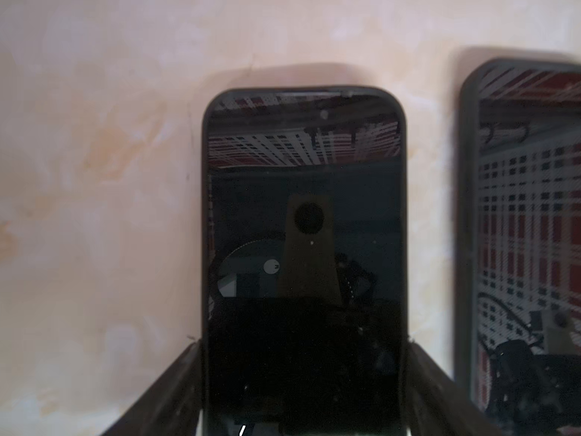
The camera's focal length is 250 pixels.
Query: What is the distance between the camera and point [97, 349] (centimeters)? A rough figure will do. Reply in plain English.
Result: From the lens, point [97, 349] is about 10 centimeters away.
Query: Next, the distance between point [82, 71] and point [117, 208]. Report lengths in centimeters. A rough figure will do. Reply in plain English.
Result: Taking depth into account, point [82, 71] and point [117, 208] are 5 centimeters apart.
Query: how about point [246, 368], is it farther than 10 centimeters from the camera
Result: No.
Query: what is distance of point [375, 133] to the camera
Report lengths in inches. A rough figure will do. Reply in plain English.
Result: From the viewpoint of this photo, point [375, 133] is 3 inches away.
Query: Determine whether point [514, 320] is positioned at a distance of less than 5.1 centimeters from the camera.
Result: No.
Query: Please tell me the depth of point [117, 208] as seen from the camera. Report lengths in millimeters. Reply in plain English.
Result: The depth of point [117, 208] is 98 millimeters.
